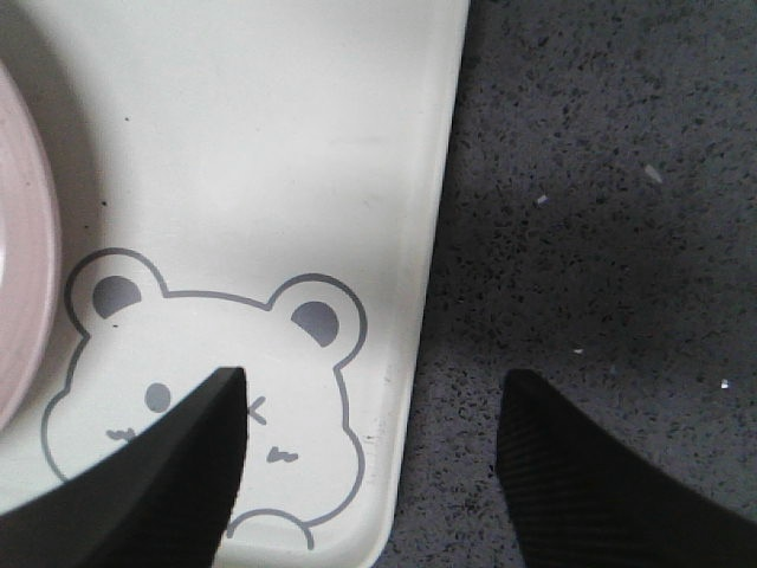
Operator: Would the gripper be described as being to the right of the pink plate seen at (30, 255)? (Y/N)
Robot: Y
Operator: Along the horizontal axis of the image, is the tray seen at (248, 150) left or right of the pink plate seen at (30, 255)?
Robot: right
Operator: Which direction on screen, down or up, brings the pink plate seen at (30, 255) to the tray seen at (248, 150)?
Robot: up
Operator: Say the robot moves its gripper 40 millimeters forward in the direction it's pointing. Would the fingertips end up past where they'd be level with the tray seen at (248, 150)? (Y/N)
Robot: N
